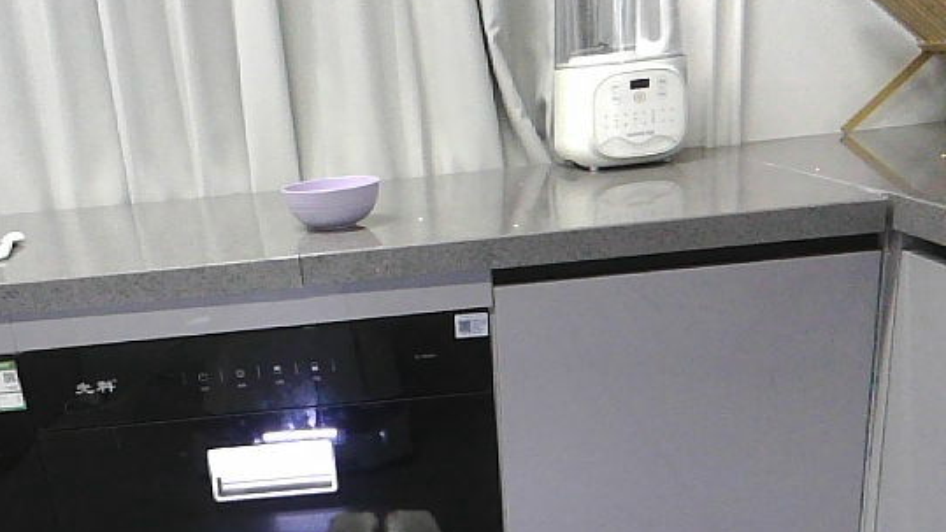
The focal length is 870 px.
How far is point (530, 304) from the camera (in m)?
1.060
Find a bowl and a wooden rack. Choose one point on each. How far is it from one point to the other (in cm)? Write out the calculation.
Bowl: at (329, 202), depth ≈ 112.2 cm
Wooden rack: at (903, 7), depth ≈ 139.9 cm
Difference in the image plane ≈ 96.6 cm
Depth difference = 139.9 − 112.2 = 27.7 cm
Distance = √(difference in the image plane² + depth difference²) = √(96.6² + 27.7²) = 100.5 cm
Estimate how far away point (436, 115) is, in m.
1.618
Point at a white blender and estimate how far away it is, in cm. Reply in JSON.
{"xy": [616, 71], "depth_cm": 137.1}
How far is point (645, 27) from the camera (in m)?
1.403
